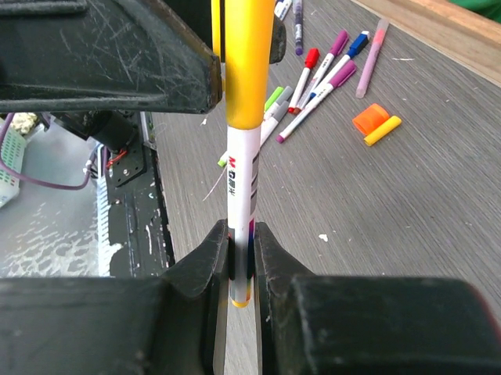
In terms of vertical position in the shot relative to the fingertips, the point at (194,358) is further down.
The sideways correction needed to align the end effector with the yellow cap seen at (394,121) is 16.3 centimetres to the right.
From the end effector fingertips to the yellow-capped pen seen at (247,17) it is 10.0 centimetres.
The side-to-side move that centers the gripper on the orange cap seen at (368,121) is 14.0 centimetres to the right.
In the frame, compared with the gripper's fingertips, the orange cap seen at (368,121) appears higher.
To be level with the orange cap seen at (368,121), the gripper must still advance 20.0 centimetres.
